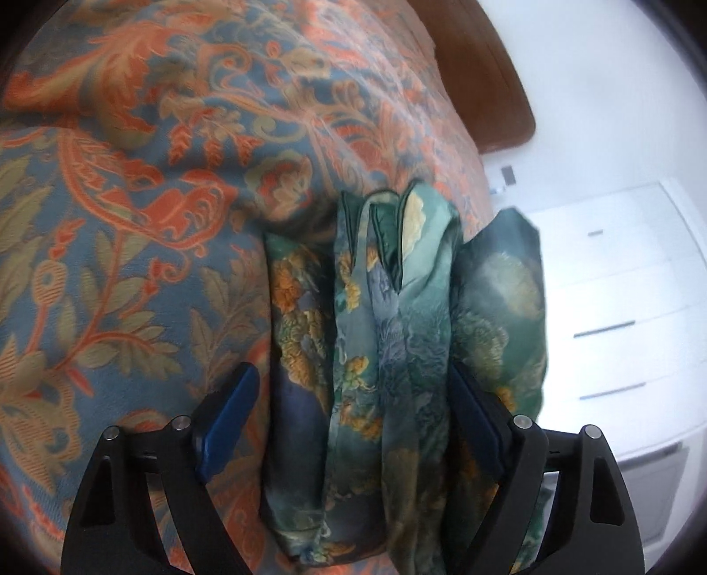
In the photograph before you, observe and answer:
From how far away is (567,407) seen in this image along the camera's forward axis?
3.989ft

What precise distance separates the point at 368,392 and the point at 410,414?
0.065 feet

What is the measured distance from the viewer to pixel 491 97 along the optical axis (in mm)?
1133

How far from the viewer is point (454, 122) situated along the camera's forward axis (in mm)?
957

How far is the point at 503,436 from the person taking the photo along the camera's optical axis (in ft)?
0.21

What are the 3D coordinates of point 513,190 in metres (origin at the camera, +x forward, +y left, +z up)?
(1.866, -1.385, 0.863)

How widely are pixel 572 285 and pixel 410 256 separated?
2174 millimetres

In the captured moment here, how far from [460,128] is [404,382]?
1370 mm

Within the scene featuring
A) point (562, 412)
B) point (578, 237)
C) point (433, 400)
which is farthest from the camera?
point (578, 237)

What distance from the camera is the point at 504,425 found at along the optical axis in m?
0.07

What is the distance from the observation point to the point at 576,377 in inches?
49.51

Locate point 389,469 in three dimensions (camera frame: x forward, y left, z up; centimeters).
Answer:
(9.1, -1.6, -7.0)

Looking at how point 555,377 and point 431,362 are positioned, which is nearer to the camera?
point 431,362

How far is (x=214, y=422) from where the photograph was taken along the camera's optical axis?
6.9 centimetres

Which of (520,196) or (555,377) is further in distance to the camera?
(520,196)

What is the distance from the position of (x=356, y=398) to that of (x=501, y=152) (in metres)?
2.14

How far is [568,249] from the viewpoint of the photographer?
5.401 ft
